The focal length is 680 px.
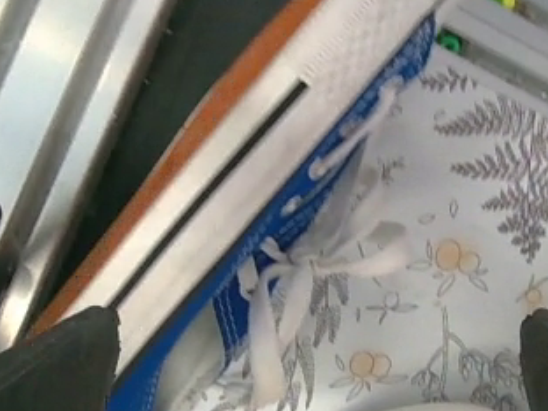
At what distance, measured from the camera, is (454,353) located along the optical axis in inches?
11.01

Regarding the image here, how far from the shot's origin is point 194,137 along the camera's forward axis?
20.6 cm

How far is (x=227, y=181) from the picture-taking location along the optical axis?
18.2 cm

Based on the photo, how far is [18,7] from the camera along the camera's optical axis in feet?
0.837

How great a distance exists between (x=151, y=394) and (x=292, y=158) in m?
0.103

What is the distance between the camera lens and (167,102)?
27.7 cm

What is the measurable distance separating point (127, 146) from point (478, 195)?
14.3 cm

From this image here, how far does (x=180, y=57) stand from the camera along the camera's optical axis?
277mm

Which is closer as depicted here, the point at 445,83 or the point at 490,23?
the point at 445,83

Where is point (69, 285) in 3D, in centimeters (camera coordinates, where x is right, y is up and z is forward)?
(-6.8, -2.7, 23.4)

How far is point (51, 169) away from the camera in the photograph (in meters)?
0.258

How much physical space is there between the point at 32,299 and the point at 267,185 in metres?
0.124

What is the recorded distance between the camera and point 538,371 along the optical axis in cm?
13.2

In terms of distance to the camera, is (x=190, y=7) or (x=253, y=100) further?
(x=190, y=7)

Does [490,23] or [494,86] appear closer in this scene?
[494,86]

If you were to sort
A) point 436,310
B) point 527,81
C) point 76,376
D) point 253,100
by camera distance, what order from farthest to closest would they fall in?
point 527,81, point 436,310, point 253,100, point 76,376

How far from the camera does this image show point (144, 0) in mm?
260

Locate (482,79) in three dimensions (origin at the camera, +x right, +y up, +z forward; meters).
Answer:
(0.085, 0.051, 0.274)

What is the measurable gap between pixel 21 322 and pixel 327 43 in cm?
16.1

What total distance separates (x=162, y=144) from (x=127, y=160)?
0.050ft

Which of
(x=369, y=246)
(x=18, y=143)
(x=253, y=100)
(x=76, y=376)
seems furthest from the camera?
(x=18, y=143)

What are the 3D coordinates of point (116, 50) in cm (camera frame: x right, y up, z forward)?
(-5.7, 5.7, 25.9)

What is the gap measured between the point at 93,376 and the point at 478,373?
19.3 centimetres
